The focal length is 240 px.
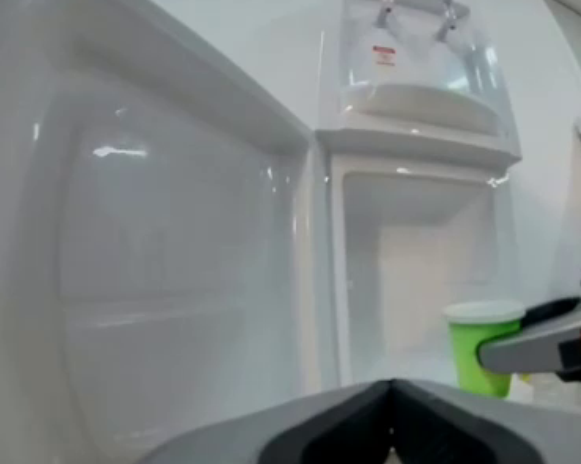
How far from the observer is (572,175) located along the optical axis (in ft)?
1.48

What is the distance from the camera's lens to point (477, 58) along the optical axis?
11.37 inches

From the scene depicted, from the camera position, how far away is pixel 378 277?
1.352 feet

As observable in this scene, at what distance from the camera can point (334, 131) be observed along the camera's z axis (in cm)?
26.4

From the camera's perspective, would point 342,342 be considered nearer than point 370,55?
Yes

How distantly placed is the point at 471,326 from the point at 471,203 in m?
0.28

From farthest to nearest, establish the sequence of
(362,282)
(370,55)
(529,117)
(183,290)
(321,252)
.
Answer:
(529,117) → (362,282) → (370,55) → (321,252) → (183,290)

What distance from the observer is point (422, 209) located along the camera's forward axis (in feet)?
1.27

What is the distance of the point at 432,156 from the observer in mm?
280

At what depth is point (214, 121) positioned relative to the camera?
0.21m

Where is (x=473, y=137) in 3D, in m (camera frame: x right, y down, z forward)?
(0.221, -0.133, 0.237)

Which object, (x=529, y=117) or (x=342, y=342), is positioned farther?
(x=529, y=117)

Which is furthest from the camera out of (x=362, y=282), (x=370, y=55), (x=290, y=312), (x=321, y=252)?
(x=362, y=282)

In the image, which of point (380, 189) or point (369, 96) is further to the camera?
point (380, 189)

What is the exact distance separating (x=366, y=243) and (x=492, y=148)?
267 mm

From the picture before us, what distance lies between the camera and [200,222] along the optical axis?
0.19 meters

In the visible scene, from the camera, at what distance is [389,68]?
30.9 centimetres

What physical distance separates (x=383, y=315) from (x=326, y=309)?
0.21 metres

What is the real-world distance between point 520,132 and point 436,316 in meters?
0.72

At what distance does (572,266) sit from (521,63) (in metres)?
0.86

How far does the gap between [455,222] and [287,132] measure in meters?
0.34

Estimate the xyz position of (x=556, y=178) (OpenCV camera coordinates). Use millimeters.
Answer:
(855, -227, 468)

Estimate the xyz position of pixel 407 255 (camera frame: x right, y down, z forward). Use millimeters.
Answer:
(219, 43, 413)
